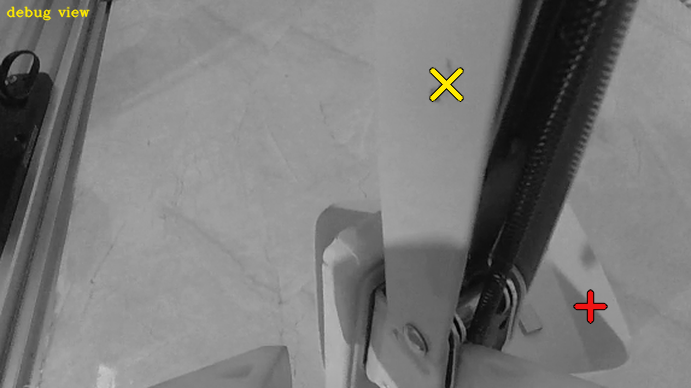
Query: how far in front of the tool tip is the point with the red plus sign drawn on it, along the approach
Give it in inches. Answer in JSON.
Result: {"answer_in": 7.0}
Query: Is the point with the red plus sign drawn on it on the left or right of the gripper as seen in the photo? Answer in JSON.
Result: {"answer": "right"}
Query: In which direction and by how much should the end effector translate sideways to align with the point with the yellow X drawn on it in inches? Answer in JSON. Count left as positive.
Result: {"left_in": -0.3}
